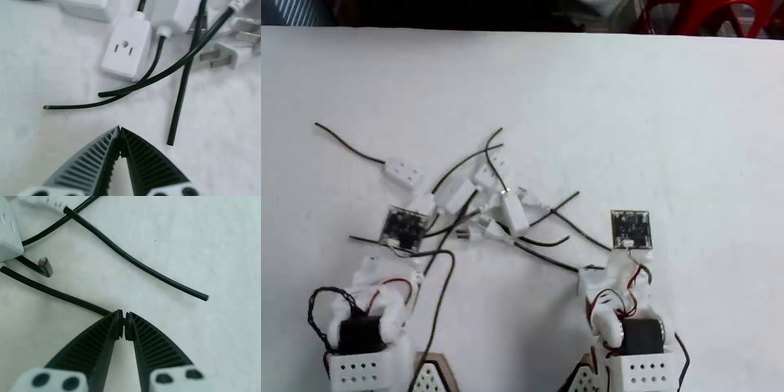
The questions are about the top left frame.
[INFO] the plug near (228, 55) z distance from camera: 12 centimetres
[INFO] breadth of the white socket near (127, 49): 3 centimetres
